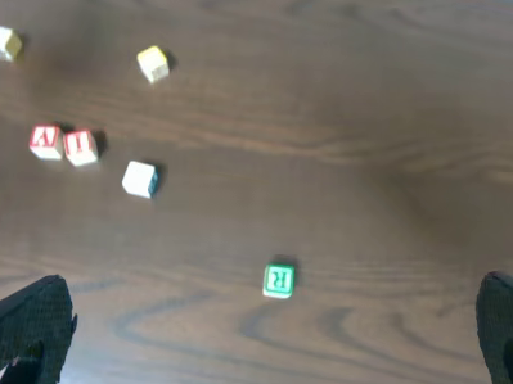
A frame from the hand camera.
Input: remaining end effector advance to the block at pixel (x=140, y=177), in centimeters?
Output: 36.3 centimeters
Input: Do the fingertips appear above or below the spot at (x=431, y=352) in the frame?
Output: above
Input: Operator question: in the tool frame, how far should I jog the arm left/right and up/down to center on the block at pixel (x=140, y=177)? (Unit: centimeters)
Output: 15.2 centimeters left / 15.8 centimeters down
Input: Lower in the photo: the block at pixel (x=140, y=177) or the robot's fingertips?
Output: the robot's fingertips
